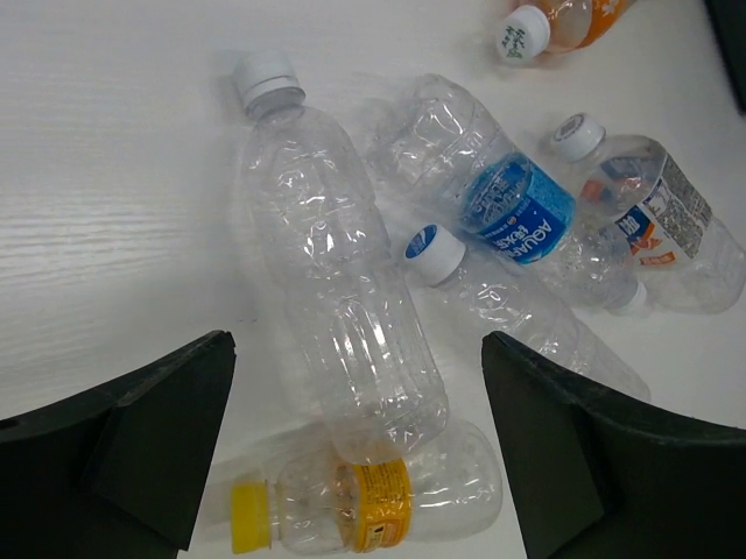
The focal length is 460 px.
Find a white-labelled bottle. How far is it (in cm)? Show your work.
Position in the image: (653, 221)
Opposite edges: (623, 232), (690, 181)
Apparent span = √((690 − 623)² + (232 − 181)²) = 84 px
True span ≈ 5.8 cm
Depth = focal length × true span ÷ apparent span = 460 × 5.8 ÷ 84 = 31.8 cm
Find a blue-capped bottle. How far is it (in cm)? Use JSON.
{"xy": [513, 315], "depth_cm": 27.8}
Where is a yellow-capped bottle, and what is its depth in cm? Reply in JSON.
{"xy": [361, 495], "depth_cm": 22.8}
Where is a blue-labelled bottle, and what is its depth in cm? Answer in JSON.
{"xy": [501, 192], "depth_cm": 25.9}
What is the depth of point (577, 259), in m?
0.307
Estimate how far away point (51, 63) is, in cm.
21.0
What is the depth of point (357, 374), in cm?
22.2
